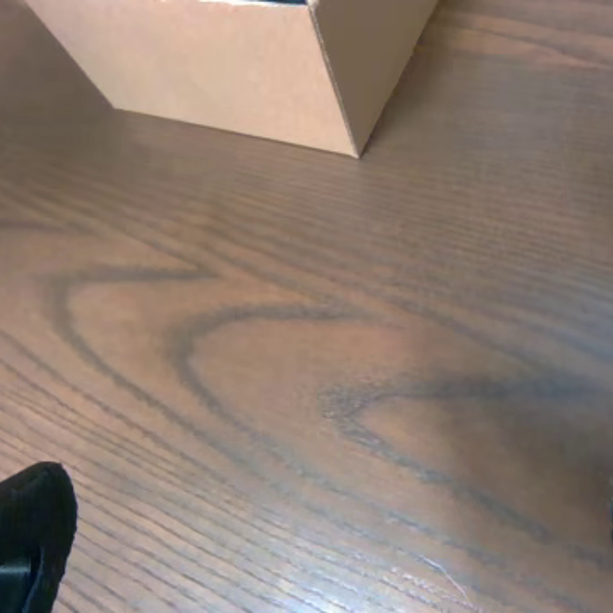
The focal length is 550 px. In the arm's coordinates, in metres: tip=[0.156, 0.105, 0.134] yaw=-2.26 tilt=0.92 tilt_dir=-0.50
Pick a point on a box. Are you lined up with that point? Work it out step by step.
Box: at (278, 68)
Where the gripper would land, going straight down: (427, 550)
Offset right in the image ≈ -0.053 m
Offset up in the image ≈ 0.215 m
Image right, in the arm's axes = (cos(yaw), sin(yaw)) = (cos(-2.26), sin(-2.26)) = (-0.636, -0.772)
Image up, in the arm's axes = (-sin(yaw), cos(yaw)) = (0.772, -0.636)
Move = offset right · image right + offset up · image up = -0.053 · (-0.636, -0.772) + 0.215 · (0.772, -0.636) = (0.200, -0.096) m
Target = tip + move = (0.156, 0.105) + (0.200, -0.096) = (0.356, 0.009) m
Length of the move = √(0.200² + (-0.096)²) = 0.222 m
Lined up (within 0.02 m)? 0.222 ≥ 0.02, so no
